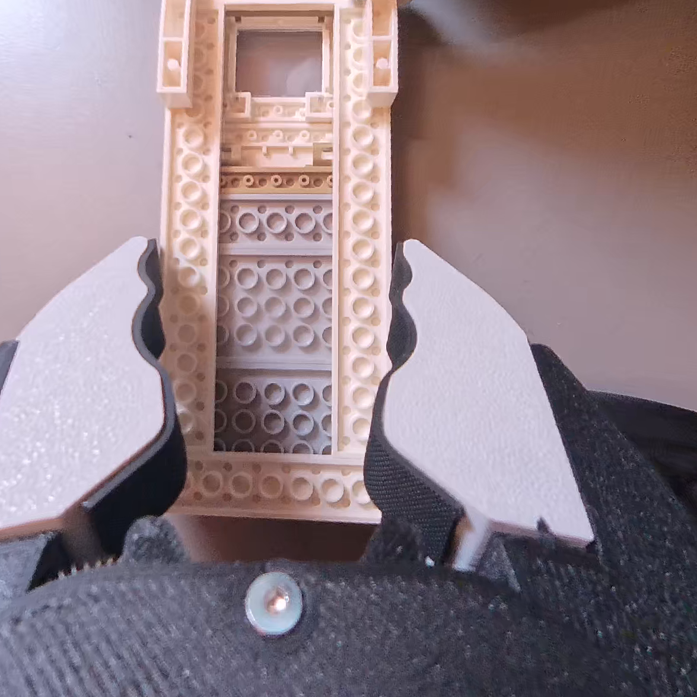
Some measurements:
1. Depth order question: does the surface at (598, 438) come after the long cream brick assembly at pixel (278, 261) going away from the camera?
No
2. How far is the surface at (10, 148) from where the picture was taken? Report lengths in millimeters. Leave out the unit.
131
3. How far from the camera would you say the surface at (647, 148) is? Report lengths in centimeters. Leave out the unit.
15.3
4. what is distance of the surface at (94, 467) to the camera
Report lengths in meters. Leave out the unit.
0.066
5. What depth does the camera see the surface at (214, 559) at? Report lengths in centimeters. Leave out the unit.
14.7
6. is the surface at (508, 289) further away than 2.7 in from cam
Yes
